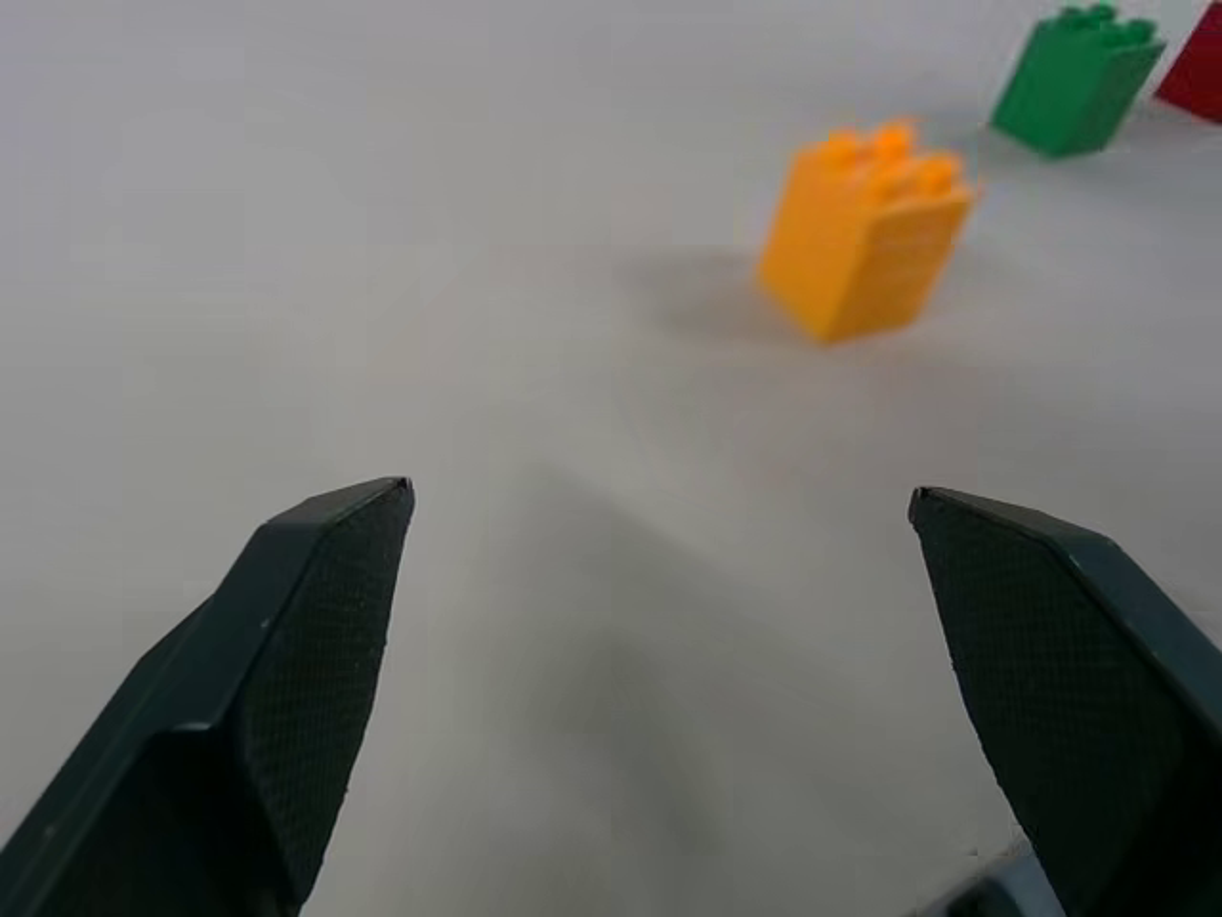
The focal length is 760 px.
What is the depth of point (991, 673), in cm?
8.1
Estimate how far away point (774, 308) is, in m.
0.199
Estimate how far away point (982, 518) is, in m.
0.086
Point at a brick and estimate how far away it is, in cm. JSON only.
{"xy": [867, 228], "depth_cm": 17.4}
